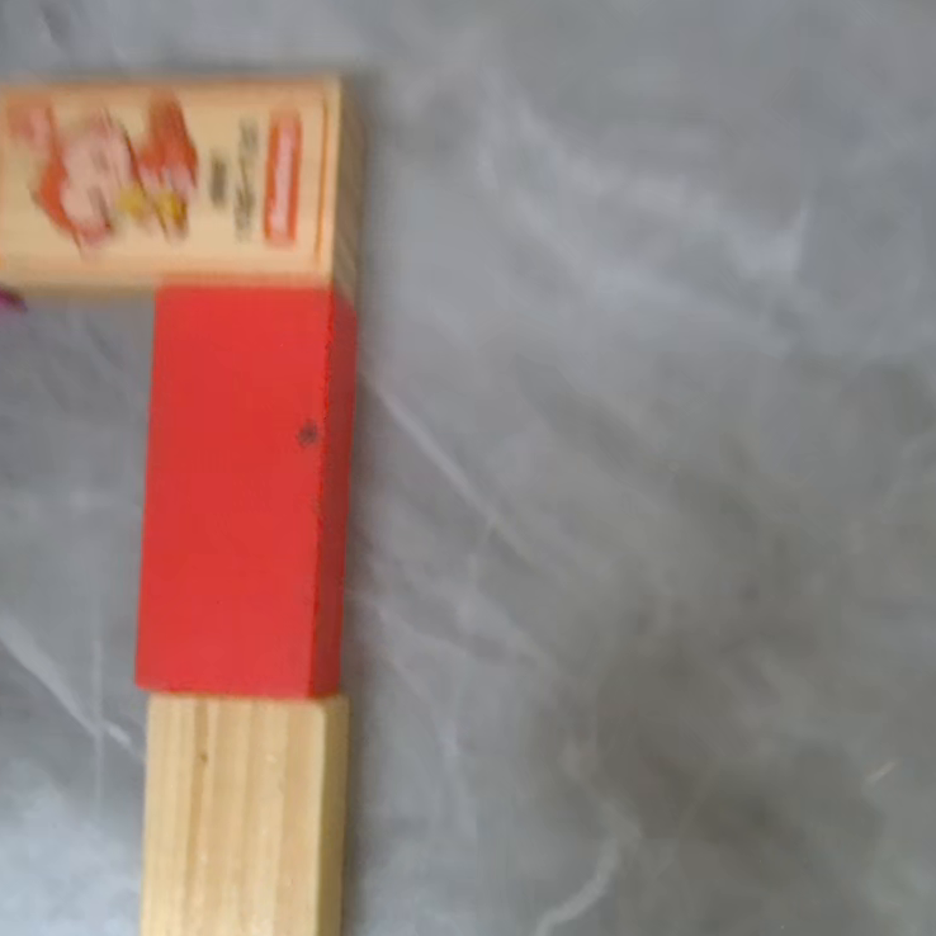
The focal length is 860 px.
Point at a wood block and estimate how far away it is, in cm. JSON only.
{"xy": [242, 761], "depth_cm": 13.2}
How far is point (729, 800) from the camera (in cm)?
13.6
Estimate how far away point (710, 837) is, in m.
0.136
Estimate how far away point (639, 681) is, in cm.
13.9
